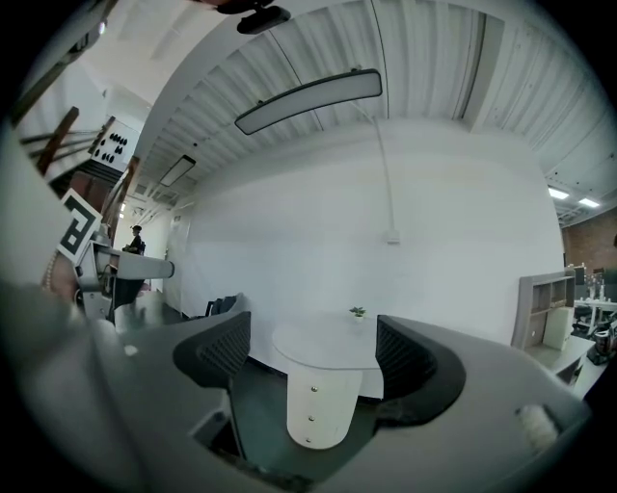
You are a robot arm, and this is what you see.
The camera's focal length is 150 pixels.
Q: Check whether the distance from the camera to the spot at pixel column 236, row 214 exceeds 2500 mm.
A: No
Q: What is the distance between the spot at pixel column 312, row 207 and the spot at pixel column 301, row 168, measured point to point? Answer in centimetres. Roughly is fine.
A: 48 cm
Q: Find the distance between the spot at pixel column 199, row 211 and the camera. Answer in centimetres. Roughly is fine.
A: 203 cm
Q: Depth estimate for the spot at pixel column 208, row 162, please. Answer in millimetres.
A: 1823 mm
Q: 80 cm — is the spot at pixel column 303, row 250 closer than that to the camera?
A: No
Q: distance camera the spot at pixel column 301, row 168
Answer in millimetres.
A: 1340 mm
